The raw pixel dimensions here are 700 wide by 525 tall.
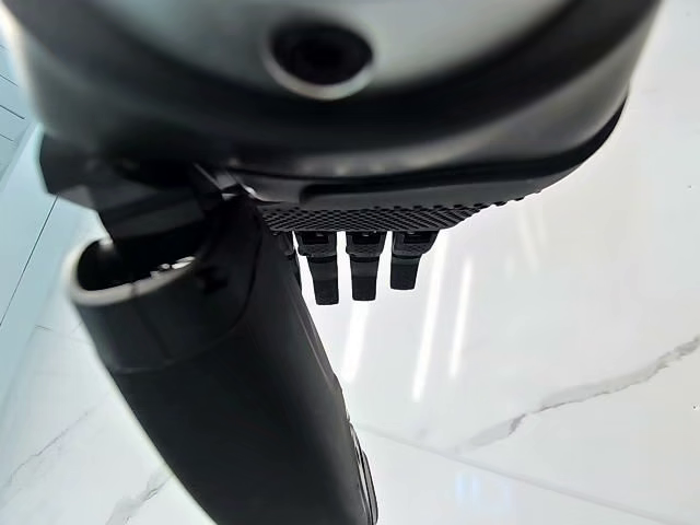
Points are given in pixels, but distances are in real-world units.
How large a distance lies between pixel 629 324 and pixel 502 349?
0.117 meters

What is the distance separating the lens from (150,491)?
0.477m

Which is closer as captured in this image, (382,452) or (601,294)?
(601,294)

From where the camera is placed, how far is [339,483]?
0.073 m

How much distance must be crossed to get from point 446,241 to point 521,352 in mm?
166

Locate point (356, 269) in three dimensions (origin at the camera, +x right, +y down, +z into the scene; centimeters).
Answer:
(0.4, -0.2, 16.7)

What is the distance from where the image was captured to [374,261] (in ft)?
0.522

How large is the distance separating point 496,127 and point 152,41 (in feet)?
0.169

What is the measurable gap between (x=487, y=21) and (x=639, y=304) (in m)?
0.379

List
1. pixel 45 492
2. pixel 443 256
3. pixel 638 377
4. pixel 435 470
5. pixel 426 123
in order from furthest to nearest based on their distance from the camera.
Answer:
pixel 45 492 → pixel 443 256 → pixel 435 470 → pixel 638 377 → pixel 426 123

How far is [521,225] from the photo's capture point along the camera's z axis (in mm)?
398

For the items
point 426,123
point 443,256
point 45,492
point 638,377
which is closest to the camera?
point 426,123

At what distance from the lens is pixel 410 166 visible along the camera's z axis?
65 mm

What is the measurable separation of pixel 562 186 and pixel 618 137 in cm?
7.1

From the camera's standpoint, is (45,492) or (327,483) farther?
(45,492)

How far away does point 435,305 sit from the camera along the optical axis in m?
0.433

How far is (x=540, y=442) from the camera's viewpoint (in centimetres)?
33.0

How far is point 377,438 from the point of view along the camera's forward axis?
43.0 centimetres

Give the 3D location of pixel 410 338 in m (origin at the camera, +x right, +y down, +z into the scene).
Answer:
(0.083, 0.086, 0.441)

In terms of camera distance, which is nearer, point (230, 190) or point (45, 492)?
point (230, 190)

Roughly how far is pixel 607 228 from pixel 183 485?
16.60 inches

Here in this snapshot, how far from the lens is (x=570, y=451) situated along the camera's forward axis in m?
0.315

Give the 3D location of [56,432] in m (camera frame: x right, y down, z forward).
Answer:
(-0.558, 0.301, 0.625)
